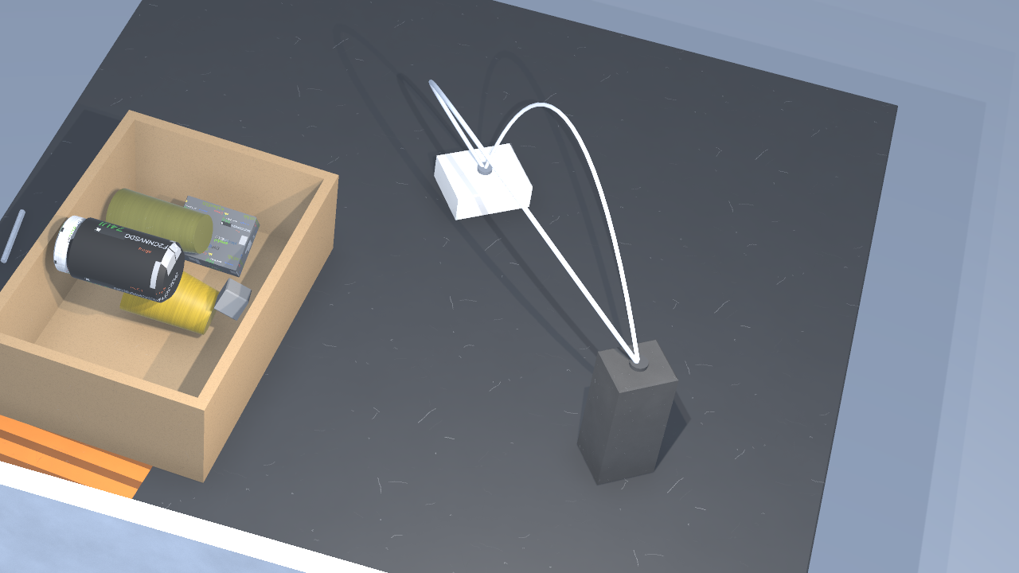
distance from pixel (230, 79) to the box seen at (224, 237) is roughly 0.33 meters
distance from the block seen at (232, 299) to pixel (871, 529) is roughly 1.21 meters
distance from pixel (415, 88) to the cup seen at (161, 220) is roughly 0.46 meters
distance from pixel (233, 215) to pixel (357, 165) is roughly 0.22 meters
